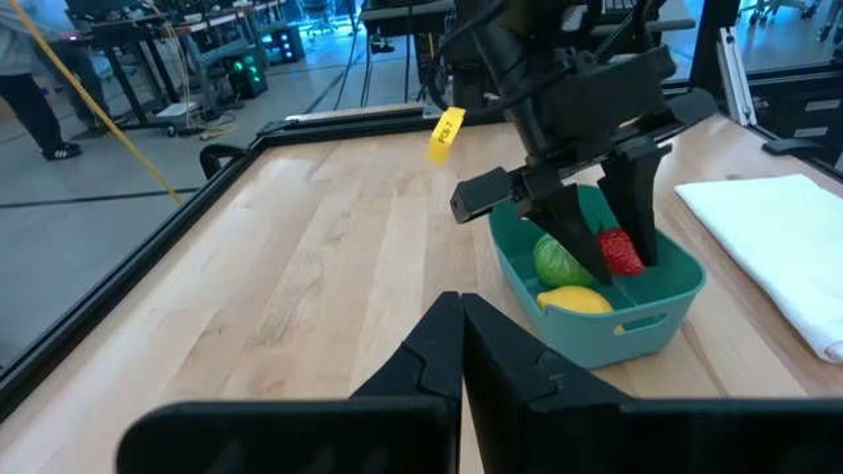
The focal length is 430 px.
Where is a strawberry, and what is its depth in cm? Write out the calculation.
Position in the image: (625, 263)
Edge pixels: (607, 229), (630, 274)
Size in pixels = sqrt((630 - 607)**2 + (274 - 229)**2) = 51 px
Actual size ~ 3.3 cm
Distance = focal length * actual size / size in pixels = 430 * 3.3 / 51 = 27.8 cm
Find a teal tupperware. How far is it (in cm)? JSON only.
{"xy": [574, 340], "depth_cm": 26.1}
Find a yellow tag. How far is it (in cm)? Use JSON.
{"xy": [449, 124], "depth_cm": 27.0}
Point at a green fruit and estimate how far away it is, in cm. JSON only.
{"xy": [560, 270], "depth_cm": 32.2}
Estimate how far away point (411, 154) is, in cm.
63.7
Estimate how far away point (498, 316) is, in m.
0.091
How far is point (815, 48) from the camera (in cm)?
316.8
